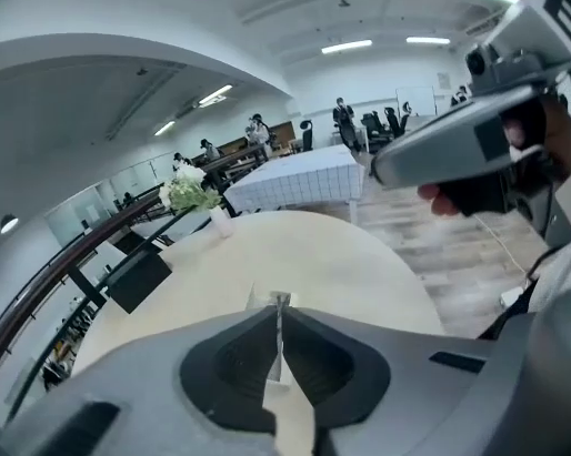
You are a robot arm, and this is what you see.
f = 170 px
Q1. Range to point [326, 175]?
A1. 3.5 feet

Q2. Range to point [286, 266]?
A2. 1.3 feet

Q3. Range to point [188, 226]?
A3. 11.7 feet

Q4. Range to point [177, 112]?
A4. 12.9 feet

